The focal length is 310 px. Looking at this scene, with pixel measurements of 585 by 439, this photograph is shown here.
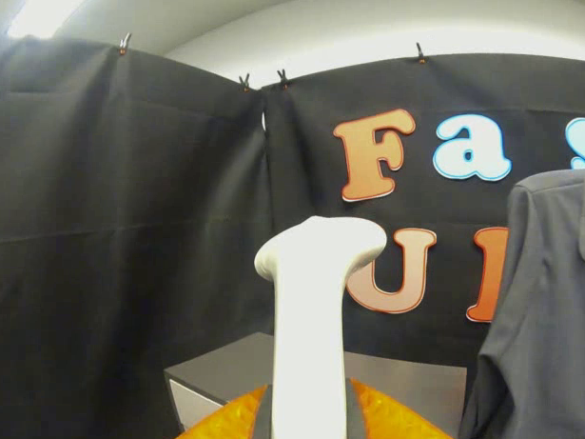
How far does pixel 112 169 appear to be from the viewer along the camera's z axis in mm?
714

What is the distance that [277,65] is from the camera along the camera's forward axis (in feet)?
4.976

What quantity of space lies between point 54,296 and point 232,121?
2.942ft

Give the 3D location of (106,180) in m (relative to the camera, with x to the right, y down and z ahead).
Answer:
(-0.478, -0.130, 0.697)

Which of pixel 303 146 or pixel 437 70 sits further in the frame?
pixel 303 146

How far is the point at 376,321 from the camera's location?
987 millimetres

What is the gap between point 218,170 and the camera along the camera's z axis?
1037 millimetres

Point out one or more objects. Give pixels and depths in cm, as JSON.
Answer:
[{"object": "grey box", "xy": [233, 379], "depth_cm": 51.6}, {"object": "garment steamer", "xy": [311, 360], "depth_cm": 11.9}]

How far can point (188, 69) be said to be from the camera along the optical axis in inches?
36.88

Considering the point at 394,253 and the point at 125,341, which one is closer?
the point at 125,341

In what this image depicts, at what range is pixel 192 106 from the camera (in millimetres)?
954

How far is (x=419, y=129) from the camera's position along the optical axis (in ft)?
3.118

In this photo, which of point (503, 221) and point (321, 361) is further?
point (503, 221)

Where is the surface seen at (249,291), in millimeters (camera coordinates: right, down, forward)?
(-157, 297, 1091)

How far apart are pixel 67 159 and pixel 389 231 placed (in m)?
0.973

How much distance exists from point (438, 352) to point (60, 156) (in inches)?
50.05

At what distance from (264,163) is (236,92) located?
0.356 metres

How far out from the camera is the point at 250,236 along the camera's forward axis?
3.698ft
